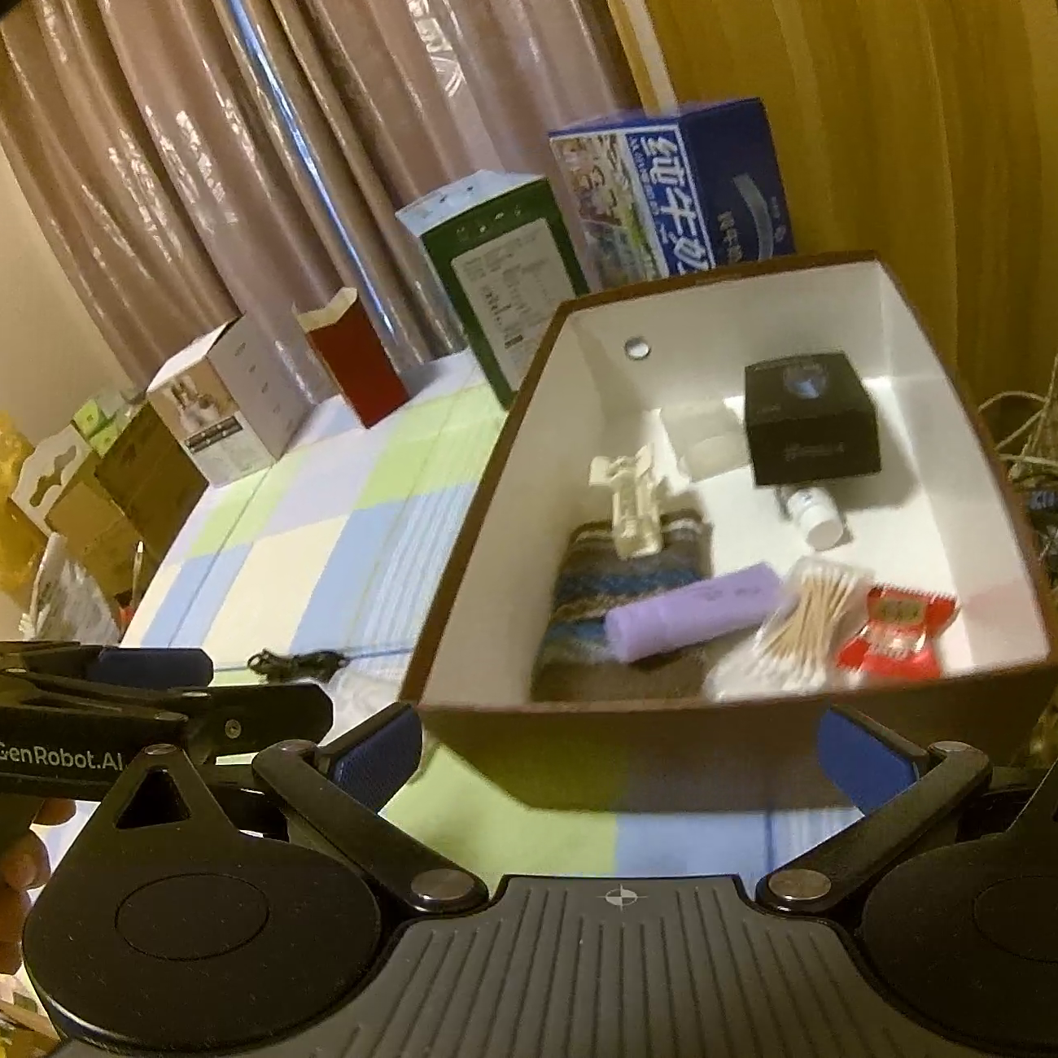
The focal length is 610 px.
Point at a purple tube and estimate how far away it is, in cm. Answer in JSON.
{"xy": [701, 611], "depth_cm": 31.5}
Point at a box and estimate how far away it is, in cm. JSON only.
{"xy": [683, 192], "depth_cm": 43.2}
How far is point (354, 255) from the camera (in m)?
1.316
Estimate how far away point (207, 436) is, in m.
0.652
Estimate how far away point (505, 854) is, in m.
0.289
